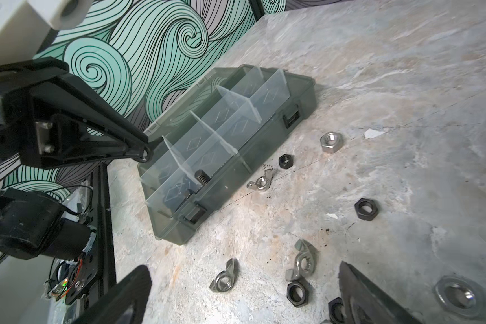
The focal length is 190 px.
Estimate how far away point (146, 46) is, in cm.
56.6
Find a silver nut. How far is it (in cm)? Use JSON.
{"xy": [331, 140], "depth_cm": 25.6}
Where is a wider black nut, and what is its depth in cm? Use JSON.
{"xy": [297, 293], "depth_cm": 18.0}
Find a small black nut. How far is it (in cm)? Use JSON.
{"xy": [365, 215], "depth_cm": 18.4}
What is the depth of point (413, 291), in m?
0.148
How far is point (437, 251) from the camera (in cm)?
15.3
